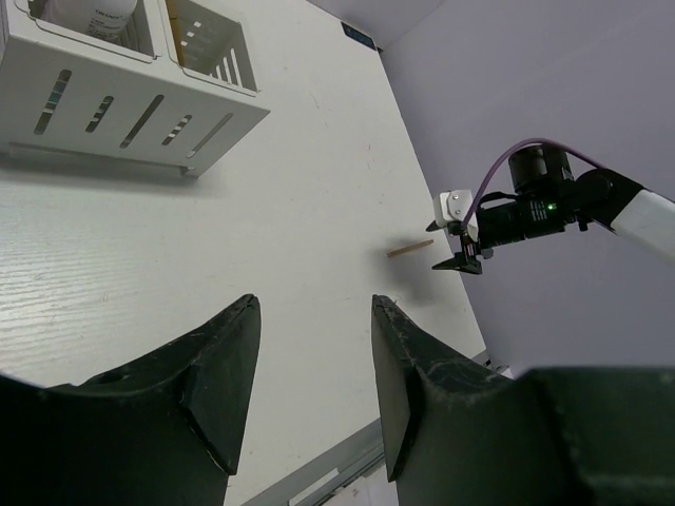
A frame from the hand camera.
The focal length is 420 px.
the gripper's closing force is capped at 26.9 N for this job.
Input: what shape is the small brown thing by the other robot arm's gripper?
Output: it's a thin, straight stick shape.
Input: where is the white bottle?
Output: the white bottle is in the slotted white holder on the table.
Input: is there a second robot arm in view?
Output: yes, there's another robot arm on the right.
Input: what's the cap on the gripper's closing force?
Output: the closing force is capped at 26.9 N.
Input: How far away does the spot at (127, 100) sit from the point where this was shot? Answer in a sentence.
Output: The depth of the spot at (127, 100) is 30.4 cm.
